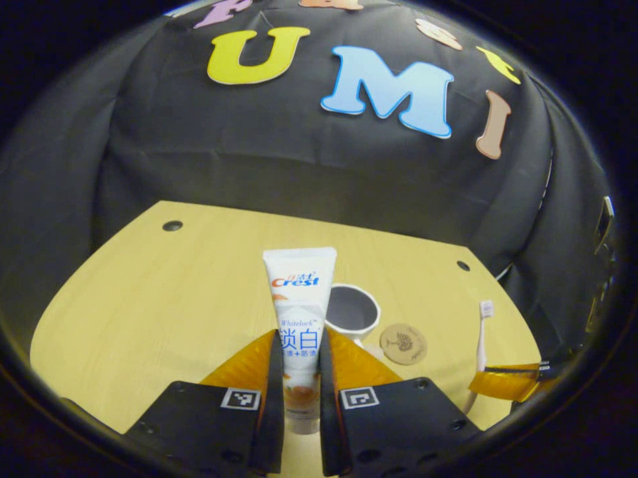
Q: What depth would a depth sensor at the camera report for the surface at 387,394? A rough figure will do.
A: 58 millimetres
Q: What depth would a depth sensor at the camera report for the surface at 369,306? A rough figure will do.
A: 246 millimetres
Q: What depth would a depth sensor at the camera report for the surface at 149,218? A rough figure will do.
A: 470 millimetres
Q: What depth would a depth sensor at the camera report for the surface at 442,350? A rough figure will do.
A: 290 millimetres
Q: What depth would a depth sensor at the camera report for the surface at 252,192? A rough figure will do.
A: 596 millimetres
Q: What depth would a depth sensor at the camera report for the surface at 284,328? A rough figure will do.
A: 107 millimetres
Q: Quick one: depth of the surface at 347,237? A rough figure will do.
A: 589 millimetres
Q: distance from the surface at 149,218 to the surface at 387,394? A rough figure will do.
A: 677 millimetres
